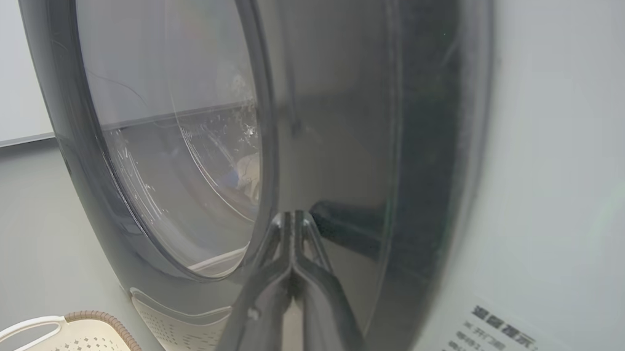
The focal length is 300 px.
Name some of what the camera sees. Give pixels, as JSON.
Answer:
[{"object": "washing machine door", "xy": [161, 145]}]

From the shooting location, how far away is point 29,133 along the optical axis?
1.029 m

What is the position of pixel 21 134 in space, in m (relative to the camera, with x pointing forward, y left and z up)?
(1.011, 1.043, 0.147)

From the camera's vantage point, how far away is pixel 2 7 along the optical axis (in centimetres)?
82.8

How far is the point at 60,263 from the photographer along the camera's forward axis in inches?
24.81

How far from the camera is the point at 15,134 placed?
0.995 meters

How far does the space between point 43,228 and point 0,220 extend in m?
0.109

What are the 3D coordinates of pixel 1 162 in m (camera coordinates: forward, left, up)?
(0.887, 0.990, 0.042)

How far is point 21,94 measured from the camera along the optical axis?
0.965 m

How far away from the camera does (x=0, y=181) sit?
0.811m

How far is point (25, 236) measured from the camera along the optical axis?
66.6 centimetres

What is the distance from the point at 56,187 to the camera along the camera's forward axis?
0.846 m
